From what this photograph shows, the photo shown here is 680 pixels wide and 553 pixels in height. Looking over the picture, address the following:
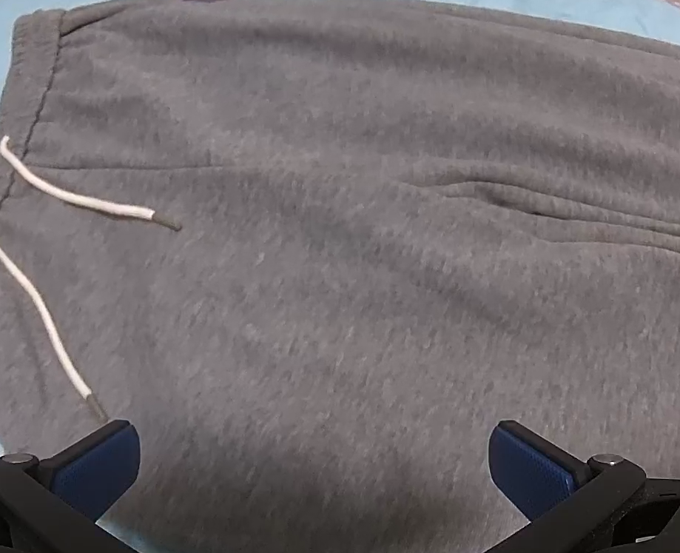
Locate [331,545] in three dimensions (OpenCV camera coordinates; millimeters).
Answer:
(-3, 122, 231)

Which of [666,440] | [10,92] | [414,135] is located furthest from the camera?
[10,92]

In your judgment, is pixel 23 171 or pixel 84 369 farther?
pixel 23 171

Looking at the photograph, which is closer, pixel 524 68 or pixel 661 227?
pixel 661 227

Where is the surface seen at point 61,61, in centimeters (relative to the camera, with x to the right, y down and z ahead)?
(-24.7, -19.5, 42.5)

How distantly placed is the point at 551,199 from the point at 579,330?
8.6 centimetres

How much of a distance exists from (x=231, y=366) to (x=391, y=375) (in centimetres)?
8.1

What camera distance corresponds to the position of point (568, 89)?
355 mm

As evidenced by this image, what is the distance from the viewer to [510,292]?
0.920 ft

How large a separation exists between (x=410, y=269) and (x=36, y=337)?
22.2 cm

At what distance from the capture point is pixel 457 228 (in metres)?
0.303

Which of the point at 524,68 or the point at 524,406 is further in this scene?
the point at 524,68

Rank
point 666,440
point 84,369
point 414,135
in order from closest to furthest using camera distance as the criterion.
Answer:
point 666,440 → point 84,369 → point 414,135

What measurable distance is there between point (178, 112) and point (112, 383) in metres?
0.203

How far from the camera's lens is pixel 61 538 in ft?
0.215

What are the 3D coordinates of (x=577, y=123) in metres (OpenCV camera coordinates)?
(0.160, -0.103, 0.339)

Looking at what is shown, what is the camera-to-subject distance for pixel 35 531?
0.066 m

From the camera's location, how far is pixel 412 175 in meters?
0.329

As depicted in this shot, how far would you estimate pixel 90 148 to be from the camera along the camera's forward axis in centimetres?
37.0

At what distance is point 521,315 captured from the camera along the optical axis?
27.8cm

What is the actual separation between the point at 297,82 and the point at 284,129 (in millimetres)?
47

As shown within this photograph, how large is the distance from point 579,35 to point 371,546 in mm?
400

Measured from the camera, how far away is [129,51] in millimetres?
426
